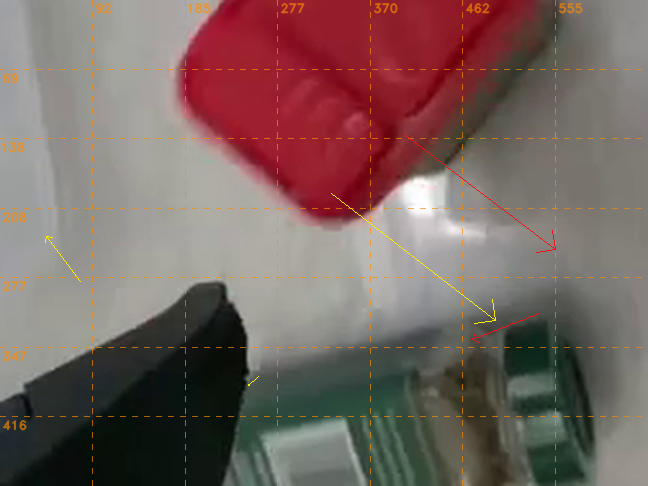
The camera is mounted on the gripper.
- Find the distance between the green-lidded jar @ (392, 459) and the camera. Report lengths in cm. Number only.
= 20.2
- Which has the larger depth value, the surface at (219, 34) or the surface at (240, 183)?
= surface at (240, 183)
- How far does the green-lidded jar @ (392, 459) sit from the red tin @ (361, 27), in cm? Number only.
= 10.4
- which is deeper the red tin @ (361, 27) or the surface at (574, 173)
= surface at (574, 173)
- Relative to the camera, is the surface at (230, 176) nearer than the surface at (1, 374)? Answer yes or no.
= yes
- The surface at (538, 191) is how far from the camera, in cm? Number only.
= 21.9
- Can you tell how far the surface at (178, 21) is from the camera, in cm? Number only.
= 24.4
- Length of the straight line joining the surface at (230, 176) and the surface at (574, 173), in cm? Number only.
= 9.9
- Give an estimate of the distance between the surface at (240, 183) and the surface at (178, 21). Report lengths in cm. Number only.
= 5.0
